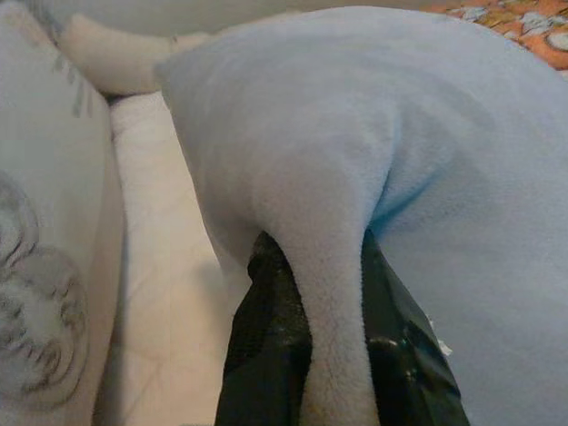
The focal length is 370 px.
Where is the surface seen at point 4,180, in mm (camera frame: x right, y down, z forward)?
(-170, -20, 228)

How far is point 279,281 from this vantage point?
0.066 metres

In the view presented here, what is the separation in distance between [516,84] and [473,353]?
0.107 metres

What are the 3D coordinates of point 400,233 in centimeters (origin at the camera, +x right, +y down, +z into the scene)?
(3.2, 0.6, 10.2)

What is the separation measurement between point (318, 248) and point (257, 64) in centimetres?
10.3

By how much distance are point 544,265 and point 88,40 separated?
1.086 m

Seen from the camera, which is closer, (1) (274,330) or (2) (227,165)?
(1) (274,330)

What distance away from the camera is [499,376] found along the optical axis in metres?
0.079

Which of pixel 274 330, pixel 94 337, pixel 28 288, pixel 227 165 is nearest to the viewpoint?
pixel 274 330

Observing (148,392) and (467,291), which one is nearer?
(467,291)

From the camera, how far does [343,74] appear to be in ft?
0.377

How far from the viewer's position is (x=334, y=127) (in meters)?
0.088

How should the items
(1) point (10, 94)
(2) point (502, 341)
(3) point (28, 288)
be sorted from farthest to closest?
(1) point (10, 94) > (3) point (28, 288) > (2) point (502, 341)

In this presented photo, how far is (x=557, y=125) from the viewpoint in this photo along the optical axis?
127mm

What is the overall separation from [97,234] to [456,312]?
1.002 feet

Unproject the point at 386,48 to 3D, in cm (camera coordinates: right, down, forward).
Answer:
(3.9, -6.2, 13.8)

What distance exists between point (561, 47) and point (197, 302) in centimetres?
84.7

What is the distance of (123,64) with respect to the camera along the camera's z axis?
37.59 inches

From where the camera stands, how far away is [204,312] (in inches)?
13.87

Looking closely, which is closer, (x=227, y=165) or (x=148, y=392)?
(x=227, y=165)

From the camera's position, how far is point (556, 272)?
93 millimetres

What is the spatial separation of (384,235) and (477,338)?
3.3cm

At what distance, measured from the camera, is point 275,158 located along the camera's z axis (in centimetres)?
8.6
